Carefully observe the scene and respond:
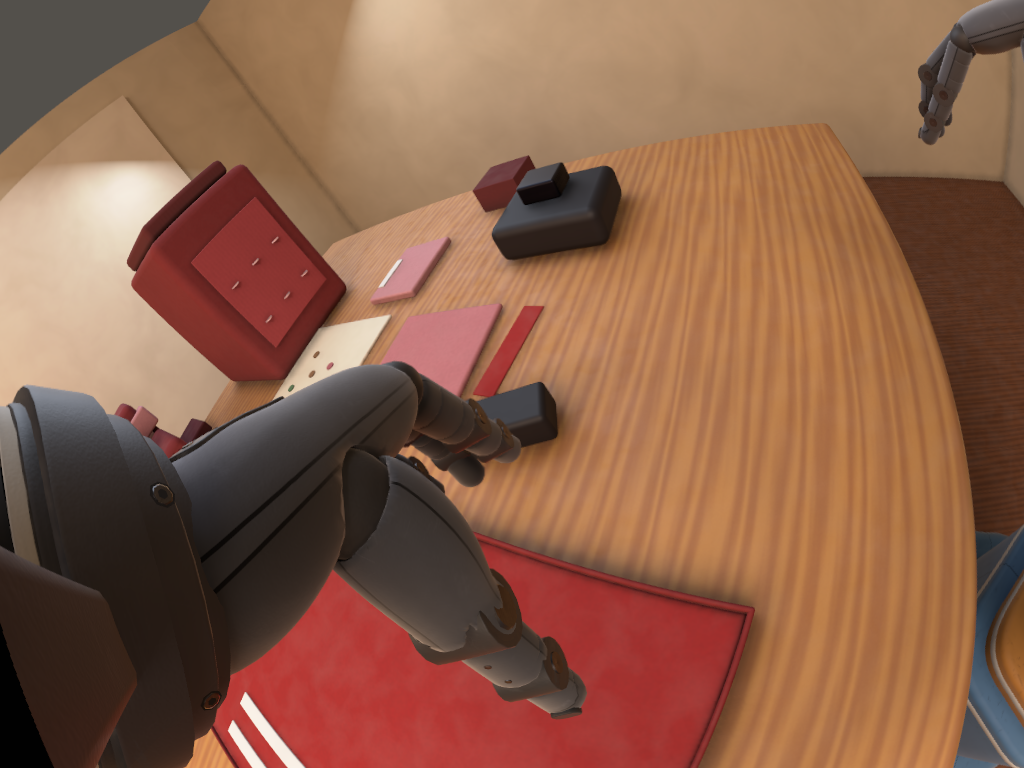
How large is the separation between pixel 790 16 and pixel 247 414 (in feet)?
7.046

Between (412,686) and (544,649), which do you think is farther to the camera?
(412,686)

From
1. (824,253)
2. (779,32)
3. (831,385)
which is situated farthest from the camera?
(779,32)

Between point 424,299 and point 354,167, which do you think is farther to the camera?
point 354,167

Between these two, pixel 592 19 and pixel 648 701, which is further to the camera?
pixel 592 19

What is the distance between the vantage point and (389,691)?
37.4 cm

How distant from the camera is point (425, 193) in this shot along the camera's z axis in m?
2.557

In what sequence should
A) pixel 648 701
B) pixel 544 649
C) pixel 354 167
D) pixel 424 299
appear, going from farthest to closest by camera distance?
pixel 354 167, pixel 424 299, pixel 648 701, pixel 544 649

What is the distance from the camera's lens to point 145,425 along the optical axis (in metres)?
0.891

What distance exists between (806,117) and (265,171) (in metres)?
3.139

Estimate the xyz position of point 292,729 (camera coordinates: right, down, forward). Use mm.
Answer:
(-280, 441, 376)

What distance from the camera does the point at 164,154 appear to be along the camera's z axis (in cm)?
167.4

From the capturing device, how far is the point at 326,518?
0.223 feet

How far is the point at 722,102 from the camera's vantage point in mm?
1509

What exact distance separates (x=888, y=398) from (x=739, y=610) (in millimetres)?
273

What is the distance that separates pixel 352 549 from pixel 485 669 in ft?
0.179

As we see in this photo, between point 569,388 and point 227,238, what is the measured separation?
84.9 cm

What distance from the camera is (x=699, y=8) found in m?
1.186

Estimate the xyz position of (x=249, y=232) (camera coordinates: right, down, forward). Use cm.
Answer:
(-62.8, -36.2, 85.9)

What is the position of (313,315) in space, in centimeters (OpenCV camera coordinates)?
(-51.8, -17.9, 103.7)

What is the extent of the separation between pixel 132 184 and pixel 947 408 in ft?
10.021

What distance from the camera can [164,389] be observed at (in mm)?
1828

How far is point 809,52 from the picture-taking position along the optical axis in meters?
1.126
